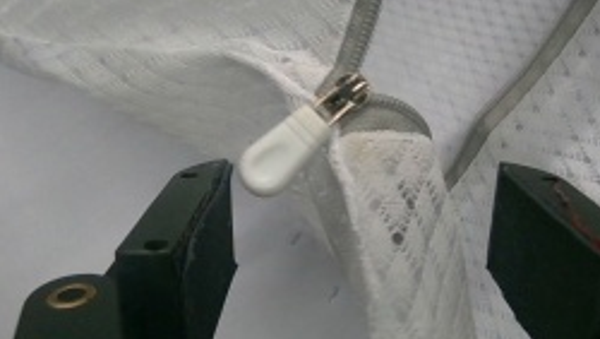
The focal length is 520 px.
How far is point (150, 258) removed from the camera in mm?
71

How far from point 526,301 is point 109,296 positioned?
0.065 m

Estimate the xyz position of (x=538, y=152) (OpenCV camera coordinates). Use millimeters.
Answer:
(79, -6, 171)

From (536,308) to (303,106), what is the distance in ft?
0.172

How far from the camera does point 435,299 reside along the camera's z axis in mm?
89

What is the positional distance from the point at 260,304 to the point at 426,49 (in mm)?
113

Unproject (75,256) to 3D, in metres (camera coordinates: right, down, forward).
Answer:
(-0.074, 0.029, 0.174)

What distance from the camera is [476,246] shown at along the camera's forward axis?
6.07 inches

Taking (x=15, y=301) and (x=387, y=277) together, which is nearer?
(x=387, y=277)

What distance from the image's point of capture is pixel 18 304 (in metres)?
0.167

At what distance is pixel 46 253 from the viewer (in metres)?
0.176

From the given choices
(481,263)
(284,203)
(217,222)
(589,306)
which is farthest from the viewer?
(284,203)

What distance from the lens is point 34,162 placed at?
0.198m

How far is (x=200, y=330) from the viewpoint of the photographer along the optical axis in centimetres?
8.1

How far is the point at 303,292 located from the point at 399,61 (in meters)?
0.096

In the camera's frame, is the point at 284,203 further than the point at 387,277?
Yes

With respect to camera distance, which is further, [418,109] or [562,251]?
[418,109]

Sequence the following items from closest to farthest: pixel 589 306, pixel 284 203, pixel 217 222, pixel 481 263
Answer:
1. pixel 589 306
2. pixel 217 222
3. pixel 481 263
4. pixel 284 203

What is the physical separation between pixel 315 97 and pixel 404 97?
0.099m

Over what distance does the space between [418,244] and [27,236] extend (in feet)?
0.482

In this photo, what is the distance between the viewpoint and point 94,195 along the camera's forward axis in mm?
186

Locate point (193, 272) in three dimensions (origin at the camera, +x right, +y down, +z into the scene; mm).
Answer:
(-16, 15, 77)

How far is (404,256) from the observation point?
8.7cm
